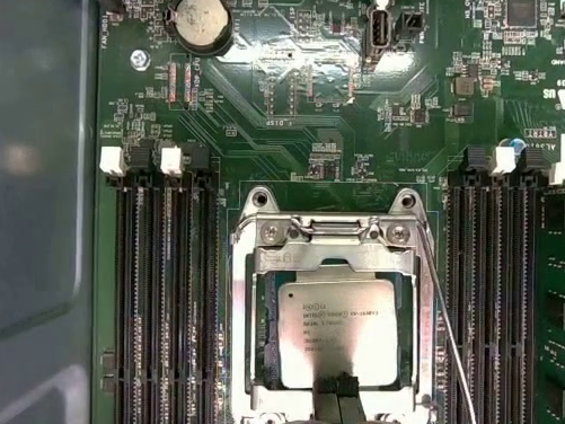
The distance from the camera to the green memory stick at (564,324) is 0.145 m.
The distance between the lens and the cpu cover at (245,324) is 0.169 m.
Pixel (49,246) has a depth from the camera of 0.146 m.
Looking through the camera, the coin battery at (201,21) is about 0.164 m away.
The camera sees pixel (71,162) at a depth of 0.160 m.
